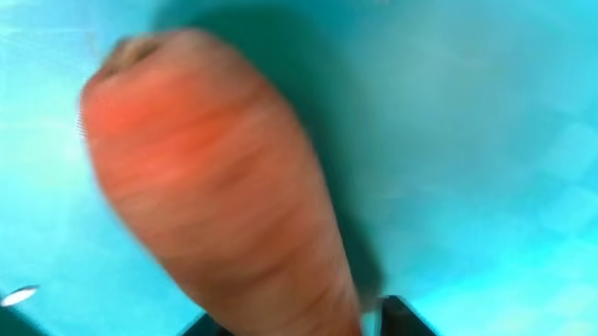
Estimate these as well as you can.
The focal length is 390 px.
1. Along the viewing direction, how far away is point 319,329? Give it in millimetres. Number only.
78
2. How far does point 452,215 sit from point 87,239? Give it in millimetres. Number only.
79
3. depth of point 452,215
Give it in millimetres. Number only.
88
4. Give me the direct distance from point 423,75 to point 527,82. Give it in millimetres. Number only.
22
